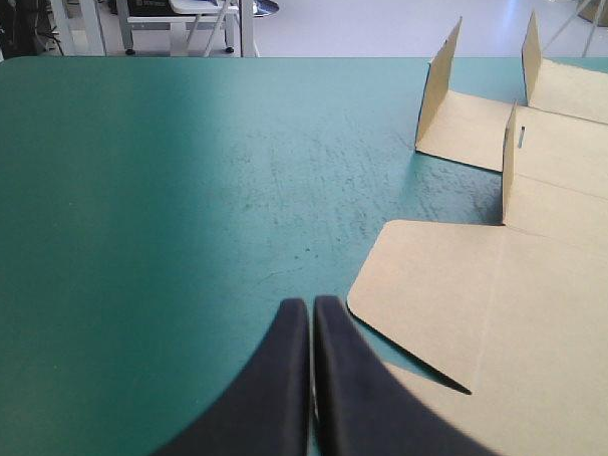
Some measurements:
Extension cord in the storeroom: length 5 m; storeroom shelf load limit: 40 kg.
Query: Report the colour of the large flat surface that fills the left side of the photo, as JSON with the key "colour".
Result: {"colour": "green"}
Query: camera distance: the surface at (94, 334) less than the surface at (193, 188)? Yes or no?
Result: Yes.
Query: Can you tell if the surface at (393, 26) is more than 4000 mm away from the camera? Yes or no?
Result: No.
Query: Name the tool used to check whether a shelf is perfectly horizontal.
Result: a spirit level
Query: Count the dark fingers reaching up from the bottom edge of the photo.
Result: two
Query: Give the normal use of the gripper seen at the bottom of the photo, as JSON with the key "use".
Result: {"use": "grasping and holding objects"}
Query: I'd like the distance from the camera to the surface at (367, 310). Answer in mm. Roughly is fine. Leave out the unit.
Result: 367
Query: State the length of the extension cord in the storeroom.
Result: 5 m
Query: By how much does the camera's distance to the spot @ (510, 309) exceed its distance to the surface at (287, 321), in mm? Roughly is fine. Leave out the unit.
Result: 271
